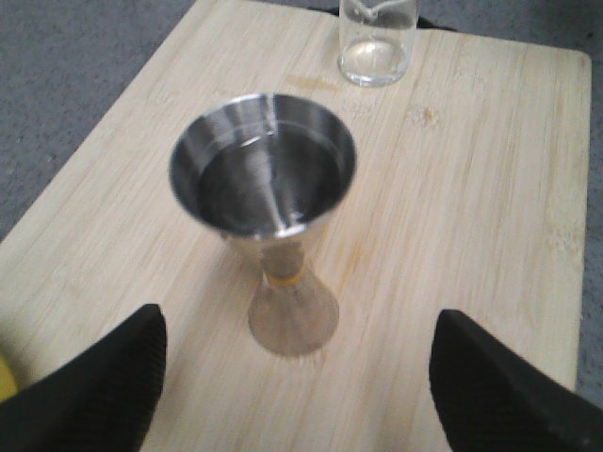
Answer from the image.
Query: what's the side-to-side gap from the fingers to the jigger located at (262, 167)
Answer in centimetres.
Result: It's 1.2 cm left.
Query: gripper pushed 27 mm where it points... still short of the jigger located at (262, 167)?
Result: yes
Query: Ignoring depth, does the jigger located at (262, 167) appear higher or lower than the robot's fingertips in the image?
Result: The jigger located at (262, 167) is higher in the image.
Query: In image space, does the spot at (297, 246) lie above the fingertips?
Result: Yes.
